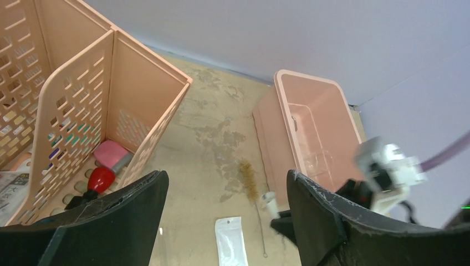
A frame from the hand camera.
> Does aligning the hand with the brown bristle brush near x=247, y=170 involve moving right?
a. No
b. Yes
b. Yes
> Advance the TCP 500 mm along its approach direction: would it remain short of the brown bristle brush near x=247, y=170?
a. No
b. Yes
a. No
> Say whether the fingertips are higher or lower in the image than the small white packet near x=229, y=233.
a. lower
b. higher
b. higher
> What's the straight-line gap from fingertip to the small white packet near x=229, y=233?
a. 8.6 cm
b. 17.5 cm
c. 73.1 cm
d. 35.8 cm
d. 35.8 cm
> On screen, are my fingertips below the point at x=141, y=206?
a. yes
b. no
b. no
